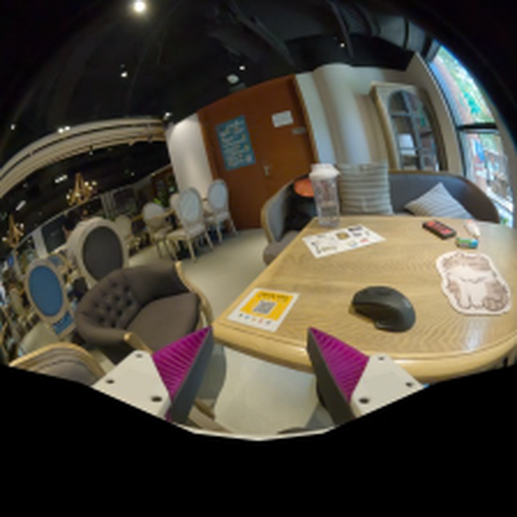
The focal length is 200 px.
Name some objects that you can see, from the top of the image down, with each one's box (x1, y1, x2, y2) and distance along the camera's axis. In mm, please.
- brown wooden door: [198, 76, 316, 228]; 2795 mm
- white printed paper: [272, 111, 293, 127]; 2513 mm
- striped pillow: [337, 162, 392, 215]; 1287 mm
- clear plastic bottle: [309, 164, 339, 228]; 589 mm
- round back chair: [208, 180, 228, 215]; 3109 mm
- round back chair: [178, 187, 205, 233]; 2665 mm
- round back chair: [143, 203, 166, 231]; 3148 mm
- round back chair: [76, 219, 129, 286]; 1200 mm
- white printed paper: [302, 226, 383, 258]; 554 mm
- brown tufted armchair: [74, 261, 212, 365]; 1004 mm
- black computer mouse: [353, 286, 415, 332]; 235 mm
- yellow QR code card: [228, 289, 298, 332]; 365 mm

